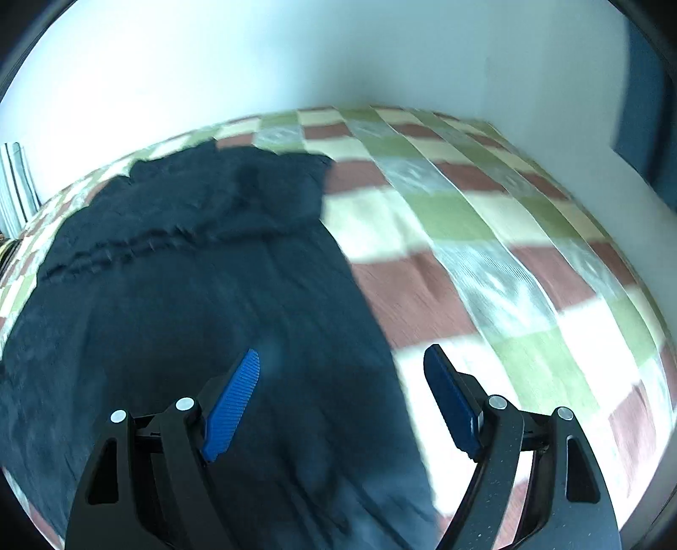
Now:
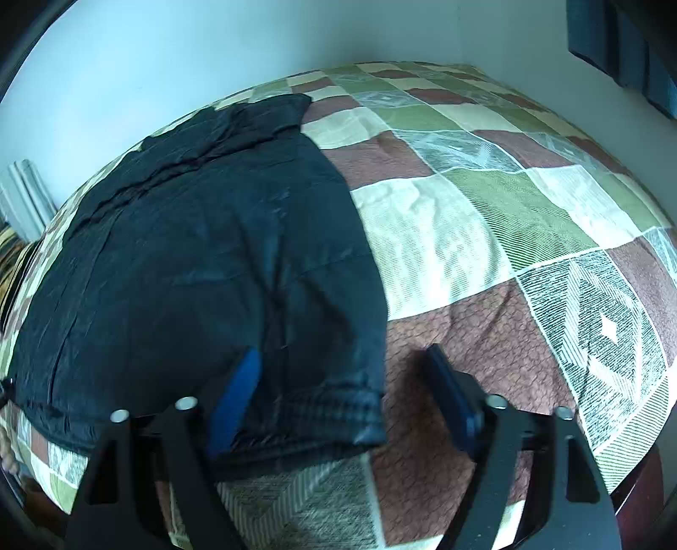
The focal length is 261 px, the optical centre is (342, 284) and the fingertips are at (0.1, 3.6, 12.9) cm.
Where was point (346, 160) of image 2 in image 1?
[383, 296]
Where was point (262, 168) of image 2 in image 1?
[278, 282]
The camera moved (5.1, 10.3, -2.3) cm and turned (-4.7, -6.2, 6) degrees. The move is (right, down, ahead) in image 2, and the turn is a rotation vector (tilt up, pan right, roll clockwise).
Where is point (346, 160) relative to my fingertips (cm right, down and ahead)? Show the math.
In image 1: (383, 296)
Lens distortion: too large to triangulate
Depth by eye ≈ 22.6 cm
Right of the camera ≈ 0.4 cm
Down from the camera ≈ -11.6 cm
From the fingertips = (right, down, depth) - fingertips = (0.4, -11.6, 22.6) - (0.1, 3.6, 12.9) = (0.3, -15.2, 9.7) cm
Would closing now pinch that exact spot? no
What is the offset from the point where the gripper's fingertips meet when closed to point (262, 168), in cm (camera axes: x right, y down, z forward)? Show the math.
In image 1: (278, 282)
Lens distortion: too large to triangulate
Depth by eye ≈ 21.3 cm
Right of the camera ≈ -7.2 cm
Down from the camera ≈ -10.6 cm
From the fingertips = (right, down, depth) - fingertips = (-7.2, -10.6, 21.3) - (0.1, 3.6, 12.9) = (-7.3, -14.2, 8.4) cm
Would closing now pinch that exact spot? no
